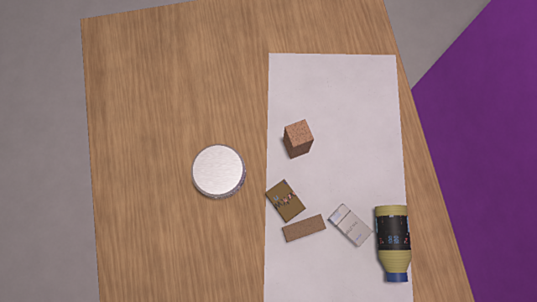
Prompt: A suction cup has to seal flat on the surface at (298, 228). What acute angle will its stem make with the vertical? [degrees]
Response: 0

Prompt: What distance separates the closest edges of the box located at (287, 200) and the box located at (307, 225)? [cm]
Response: 0.4

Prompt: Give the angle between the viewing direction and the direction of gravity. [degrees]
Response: 14

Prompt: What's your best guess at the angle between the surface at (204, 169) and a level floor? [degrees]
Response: 0

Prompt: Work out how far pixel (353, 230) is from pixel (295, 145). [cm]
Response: 15.8

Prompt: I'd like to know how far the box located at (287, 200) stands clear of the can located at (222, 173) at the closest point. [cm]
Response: 3.8

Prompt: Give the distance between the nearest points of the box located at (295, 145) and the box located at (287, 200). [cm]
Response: 3.8

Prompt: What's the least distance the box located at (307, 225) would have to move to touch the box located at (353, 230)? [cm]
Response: 0.8

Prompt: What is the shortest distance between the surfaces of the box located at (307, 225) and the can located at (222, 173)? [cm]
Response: 8.9

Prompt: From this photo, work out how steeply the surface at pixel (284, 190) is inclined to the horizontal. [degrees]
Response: 0

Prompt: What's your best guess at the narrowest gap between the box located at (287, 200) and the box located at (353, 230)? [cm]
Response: 3.8

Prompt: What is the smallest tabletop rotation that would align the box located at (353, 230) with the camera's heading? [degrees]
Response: 45

